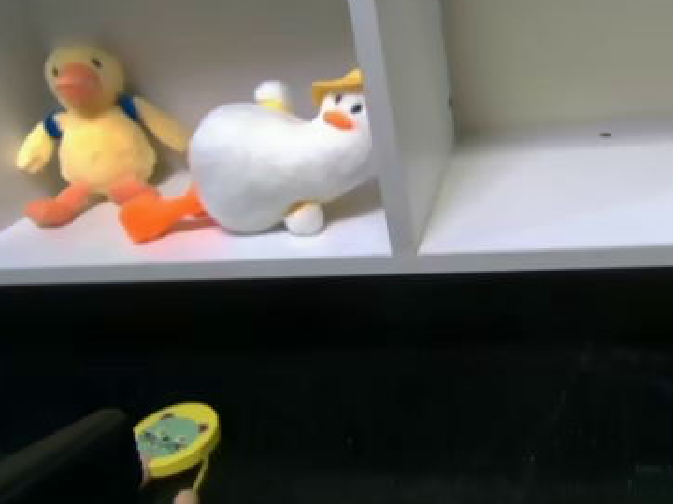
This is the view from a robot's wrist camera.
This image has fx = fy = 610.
**Question:** Which is the more distant of point 645,394 and point 329,51?
**Answer:** Point 329,51.

**Question:** Point 114,6 to point 475,55, how far? Answer in centimetres.
**Answer:** 27.1 centimetres.

**Question:** distance camera point 114,6
Answer in centimetres.
**Answer:** 47.8 centimetres.

**Question:** At what distance from the camera does point 406,297 appear? Answer in centimetres.
**Answer:** 44.8 centimetres.

**Question:** So how far away from us is point 475,55 in this picture? Answer in centimetres.
**Answer:** 44.9 centimetres.

**Question:** I need the actual distance from point 645,394 to point 406,297, not the on-screen one. Answer in centimetres.
**Answer:** 18.3 centimetres.

**Question:** Which sits further from the lens, point 335,68 or point 404,447?
**Answer:** Point 335,68.

